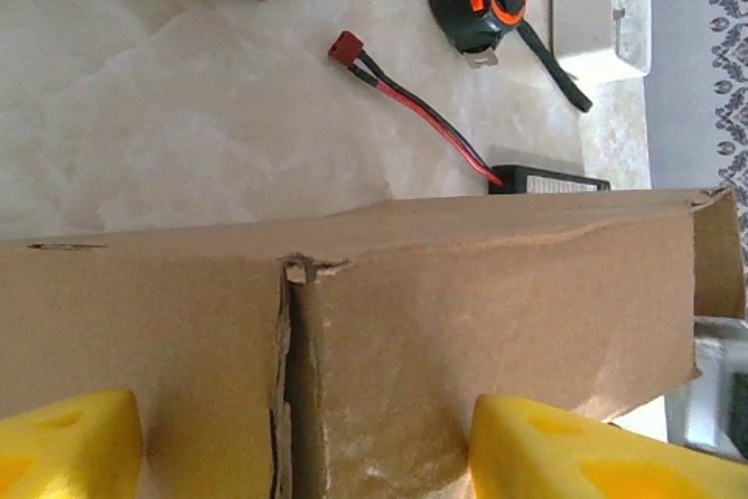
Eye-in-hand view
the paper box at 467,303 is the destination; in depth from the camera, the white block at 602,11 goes closer
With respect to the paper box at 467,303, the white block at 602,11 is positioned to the right in the frame.
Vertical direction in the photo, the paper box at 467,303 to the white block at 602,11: up.
